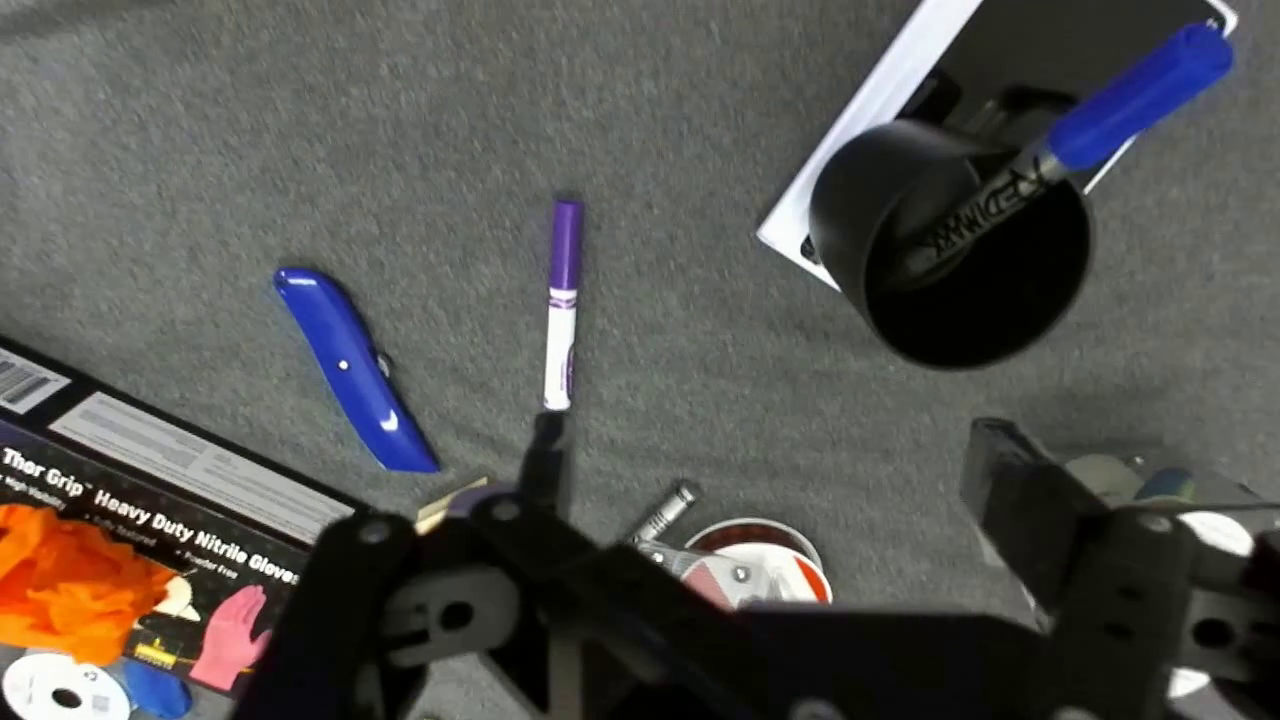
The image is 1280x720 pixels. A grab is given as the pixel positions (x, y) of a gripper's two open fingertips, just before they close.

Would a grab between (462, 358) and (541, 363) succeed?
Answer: No

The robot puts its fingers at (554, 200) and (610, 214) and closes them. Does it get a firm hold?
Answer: No

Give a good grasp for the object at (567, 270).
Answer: [[532, 297], [595, 303]]

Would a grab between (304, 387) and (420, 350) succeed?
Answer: Yes

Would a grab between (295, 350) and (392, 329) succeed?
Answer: Yes

